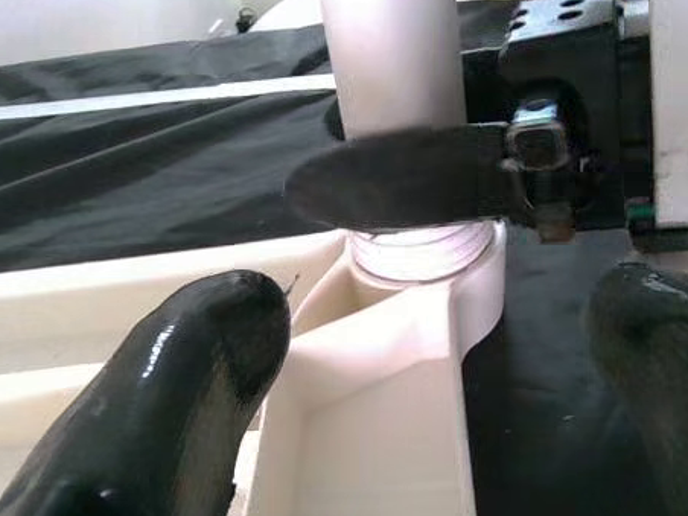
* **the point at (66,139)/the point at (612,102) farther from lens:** point at (66,139)
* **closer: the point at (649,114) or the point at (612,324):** point at (612,324)
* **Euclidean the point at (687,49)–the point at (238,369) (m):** 0.102
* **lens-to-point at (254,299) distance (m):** 0.091
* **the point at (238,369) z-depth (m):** 0.085
